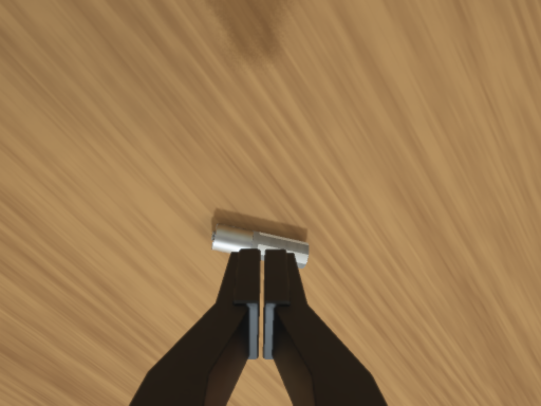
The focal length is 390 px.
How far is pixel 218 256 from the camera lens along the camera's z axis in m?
0.219

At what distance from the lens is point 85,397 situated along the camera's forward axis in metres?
0.271

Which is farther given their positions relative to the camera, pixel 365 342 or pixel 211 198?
pixel 365 342

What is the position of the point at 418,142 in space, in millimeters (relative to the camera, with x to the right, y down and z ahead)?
(72, -30, 191)

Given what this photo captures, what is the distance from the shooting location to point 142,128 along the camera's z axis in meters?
0.183

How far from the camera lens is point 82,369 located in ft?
0.846

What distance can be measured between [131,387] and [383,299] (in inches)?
7.05

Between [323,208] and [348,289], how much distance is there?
0.189 feet

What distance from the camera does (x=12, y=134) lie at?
18.3 centimetres

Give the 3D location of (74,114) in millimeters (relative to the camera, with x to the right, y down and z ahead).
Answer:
(-90, -40, 179)

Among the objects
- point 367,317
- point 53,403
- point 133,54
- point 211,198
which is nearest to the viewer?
point 133,54

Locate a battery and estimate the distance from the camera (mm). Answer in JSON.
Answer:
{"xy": [257, 239], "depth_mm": 201}

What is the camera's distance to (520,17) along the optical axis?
16.6cm

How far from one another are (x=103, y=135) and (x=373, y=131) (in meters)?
0.128

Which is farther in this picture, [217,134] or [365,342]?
[365,342]

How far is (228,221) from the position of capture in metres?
0.208

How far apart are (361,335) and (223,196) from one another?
0.131 m

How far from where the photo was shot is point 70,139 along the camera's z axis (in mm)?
185
